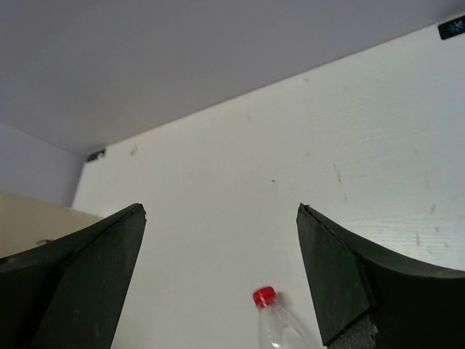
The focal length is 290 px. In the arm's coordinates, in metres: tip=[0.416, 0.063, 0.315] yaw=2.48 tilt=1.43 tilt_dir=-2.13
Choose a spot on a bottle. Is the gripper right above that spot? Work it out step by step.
Bottle: at (280, 331)
Where the gripper would land: (360, 285)
Error right in the image ≈ -0.119 m
Error up in the image ≈ -0.051 m
Image right, in the arm's axes = (cos(yaw), sin(yaw)) = (cos(2.48), sin(2.48)) = (-0.789, 0.614)
Image up, in the arm's axes = (-sin(yaw), cos(yaw)) = (-0.614, -0.789)
Move = error right × image right + error up × image up = -0.119 × (-0.789, 0.614) + (-0.051) × (-0.614, -0.789) = (0.125, -0.033) m
New position = tip + move = (0.416, 0.063) + (0.125, -0.033) = (0.541, 0.030) m
Length of the move = √(0.125² + (-0.033)²) = 0.129 m
Lined up (within 0.02 m)? 0.129 ≥ 0.02, so no
